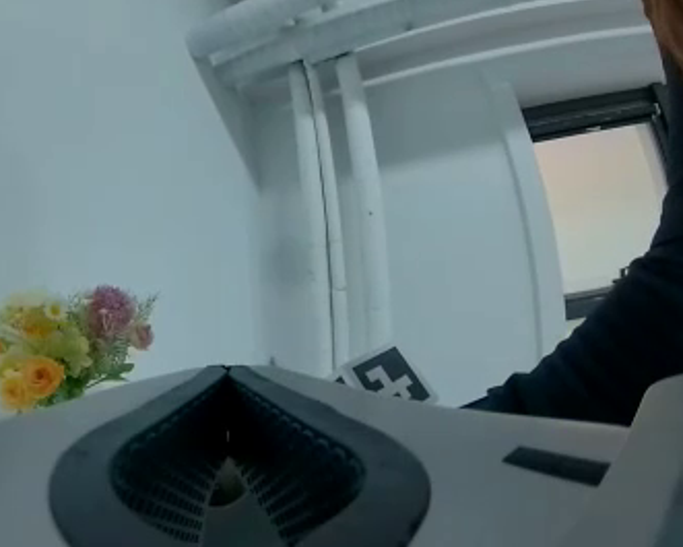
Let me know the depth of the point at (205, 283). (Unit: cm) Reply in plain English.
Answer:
About 91.5 cm from the camera.
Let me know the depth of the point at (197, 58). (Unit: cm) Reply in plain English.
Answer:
About 90.1 cm from the camera.
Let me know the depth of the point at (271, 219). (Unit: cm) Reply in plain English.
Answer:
About 135.2 cm from the camera.
